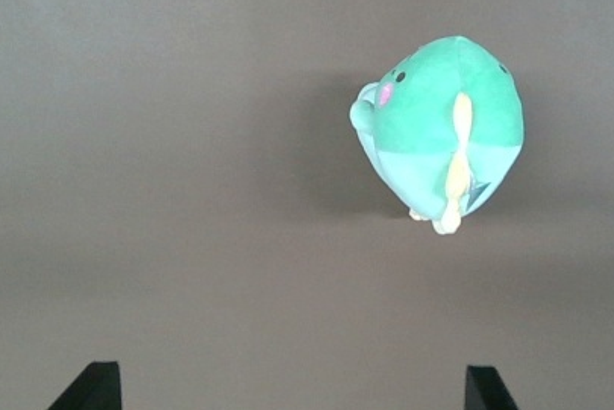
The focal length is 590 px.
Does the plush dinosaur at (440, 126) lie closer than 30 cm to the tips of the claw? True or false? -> true
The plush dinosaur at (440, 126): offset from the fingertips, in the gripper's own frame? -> right 7.8 cm / up 6.0 cm / forward 21.7 cm
